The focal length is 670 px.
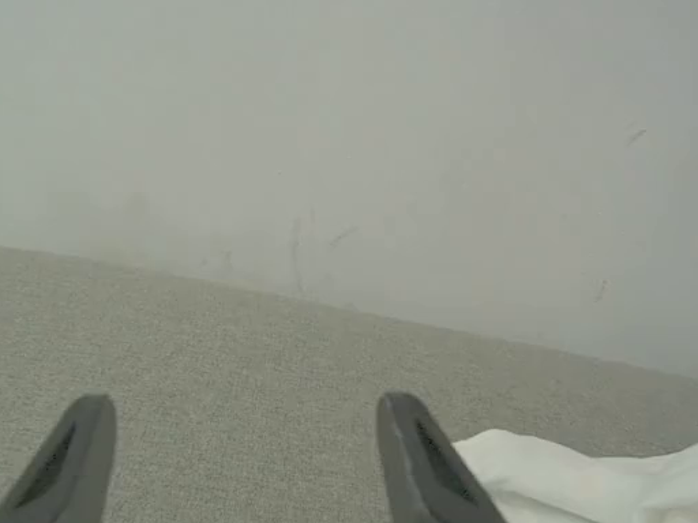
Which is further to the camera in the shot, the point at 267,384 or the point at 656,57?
the point at 656,57

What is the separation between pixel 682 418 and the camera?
0.40m

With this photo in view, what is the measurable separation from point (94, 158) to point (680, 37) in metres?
0.46

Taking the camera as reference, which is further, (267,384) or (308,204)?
(308,204)

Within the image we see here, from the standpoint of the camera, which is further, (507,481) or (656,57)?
(656,57)

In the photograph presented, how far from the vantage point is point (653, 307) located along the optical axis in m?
0.62

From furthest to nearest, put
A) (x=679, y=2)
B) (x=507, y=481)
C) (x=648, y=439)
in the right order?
(x=679, y=2), (x=648, y=439), (x=507, y=481)

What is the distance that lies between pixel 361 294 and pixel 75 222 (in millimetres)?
267

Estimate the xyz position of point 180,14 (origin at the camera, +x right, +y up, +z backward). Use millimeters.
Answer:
(-128, 186, -512)

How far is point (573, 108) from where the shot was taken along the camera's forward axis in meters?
0.54

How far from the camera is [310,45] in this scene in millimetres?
522

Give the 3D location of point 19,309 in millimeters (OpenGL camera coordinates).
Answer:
(-191, -28, -370)

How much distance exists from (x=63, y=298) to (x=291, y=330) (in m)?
0.14

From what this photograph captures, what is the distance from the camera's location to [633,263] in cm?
60.2

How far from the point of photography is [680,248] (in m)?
0.59

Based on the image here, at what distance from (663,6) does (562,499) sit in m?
0.39

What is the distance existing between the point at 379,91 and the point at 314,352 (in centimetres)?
24.3

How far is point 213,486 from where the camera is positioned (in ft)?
0.86

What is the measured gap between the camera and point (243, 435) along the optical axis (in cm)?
29.6

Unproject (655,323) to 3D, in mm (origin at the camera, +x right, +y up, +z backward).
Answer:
(270, -58, -628)

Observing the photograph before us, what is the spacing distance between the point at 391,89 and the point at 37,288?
0.992 feet

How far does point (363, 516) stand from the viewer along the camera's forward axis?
0.859 feet

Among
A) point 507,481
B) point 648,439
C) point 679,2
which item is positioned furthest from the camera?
point 679,2
